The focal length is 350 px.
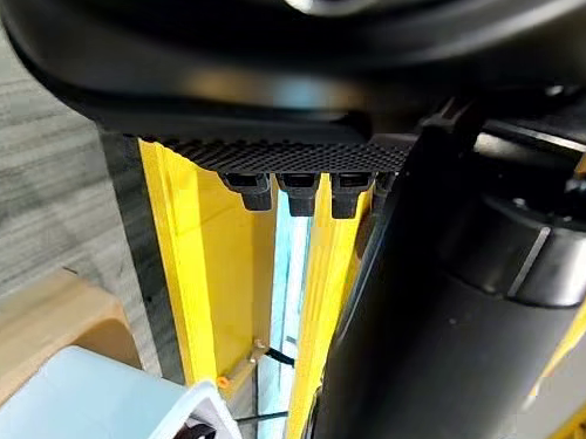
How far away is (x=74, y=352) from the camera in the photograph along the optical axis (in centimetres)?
69.3

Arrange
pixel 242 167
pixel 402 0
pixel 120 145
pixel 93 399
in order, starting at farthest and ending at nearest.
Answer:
pixel 120 145 > pixel 93 399 > pixel 242 167 > pixel 402 0

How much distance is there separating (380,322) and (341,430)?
0.097ft

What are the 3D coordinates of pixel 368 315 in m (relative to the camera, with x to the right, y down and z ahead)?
(0.014, 0.018, 0.062)

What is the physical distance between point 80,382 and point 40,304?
0.229m

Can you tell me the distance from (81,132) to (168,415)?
0.635m

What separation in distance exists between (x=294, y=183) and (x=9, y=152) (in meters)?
0.811

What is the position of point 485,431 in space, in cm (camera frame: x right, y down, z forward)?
(3.5, 3.9, 5.9)

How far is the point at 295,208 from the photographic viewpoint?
18.6 centimetres

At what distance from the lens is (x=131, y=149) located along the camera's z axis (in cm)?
97.8

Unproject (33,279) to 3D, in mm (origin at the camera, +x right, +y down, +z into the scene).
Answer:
(-579, 137, 852)

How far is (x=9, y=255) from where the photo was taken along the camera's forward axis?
0.802 meters

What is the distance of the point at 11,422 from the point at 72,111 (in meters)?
0.599

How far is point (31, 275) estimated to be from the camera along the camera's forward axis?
2.804ft

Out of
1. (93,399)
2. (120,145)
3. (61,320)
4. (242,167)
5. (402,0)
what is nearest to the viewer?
(402,0)

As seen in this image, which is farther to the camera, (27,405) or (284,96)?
(27,405)

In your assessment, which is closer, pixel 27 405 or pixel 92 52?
pixel 92 52

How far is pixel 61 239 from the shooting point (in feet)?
2.923

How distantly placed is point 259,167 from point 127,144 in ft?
3.150

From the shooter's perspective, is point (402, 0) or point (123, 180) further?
point (123, 180)

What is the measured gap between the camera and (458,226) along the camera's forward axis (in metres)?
0.049

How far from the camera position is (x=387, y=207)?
0.061m

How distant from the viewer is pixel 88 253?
0.963 meters
